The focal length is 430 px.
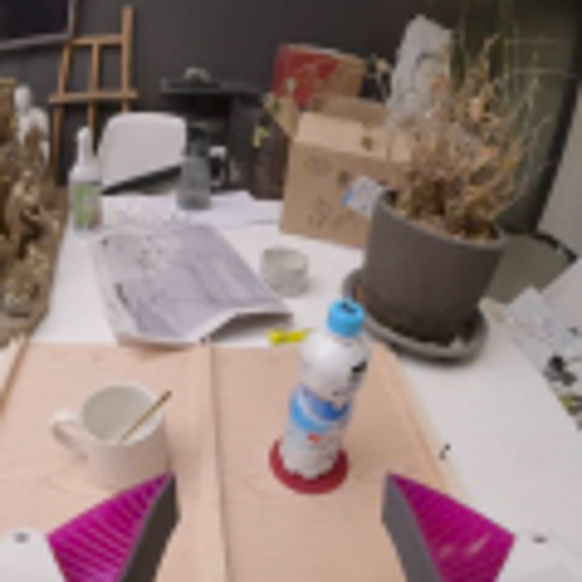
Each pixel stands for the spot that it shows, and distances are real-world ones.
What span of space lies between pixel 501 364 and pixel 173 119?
156.9cm

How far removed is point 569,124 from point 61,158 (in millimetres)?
4144

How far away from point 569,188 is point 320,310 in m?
3.746

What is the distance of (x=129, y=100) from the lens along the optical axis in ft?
6.985

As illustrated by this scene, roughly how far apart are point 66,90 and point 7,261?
78.10 inches

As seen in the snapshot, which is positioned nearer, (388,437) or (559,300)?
(388,437)

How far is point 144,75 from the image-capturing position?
6.916 ft

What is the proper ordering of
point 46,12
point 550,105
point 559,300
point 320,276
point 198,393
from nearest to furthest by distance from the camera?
1. point 198,393
2. point 320,276
3. point 559,300
4. point 46,12
5. point 550,105

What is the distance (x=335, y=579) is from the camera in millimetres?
336

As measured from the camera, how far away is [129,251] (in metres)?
0.777

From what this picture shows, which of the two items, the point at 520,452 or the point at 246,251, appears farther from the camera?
the point at 246,251

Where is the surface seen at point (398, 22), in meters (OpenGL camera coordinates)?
(0.683, 1.729, -2.263)

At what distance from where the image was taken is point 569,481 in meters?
0.462

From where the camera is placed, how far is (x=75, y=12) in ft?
5.658

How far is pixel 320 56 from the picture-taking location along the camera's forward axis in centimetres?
188.3

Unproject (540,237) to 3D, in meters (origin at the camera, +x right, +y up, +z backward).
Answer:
(2.393, 0.555, -3.588)

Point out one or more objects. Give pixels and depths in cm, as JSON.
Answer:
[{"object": "wooden rack", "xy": [100, 46], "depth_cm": 191.8}, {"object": "bottle", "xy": [325, 398], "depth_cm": 37.0}, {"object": "small pale cup", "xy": [114, 418], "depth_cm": 41.8}, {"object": "light wooden board", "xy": [227, 559], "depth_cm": 33.9}]

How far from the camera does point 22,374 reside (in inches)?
19.06
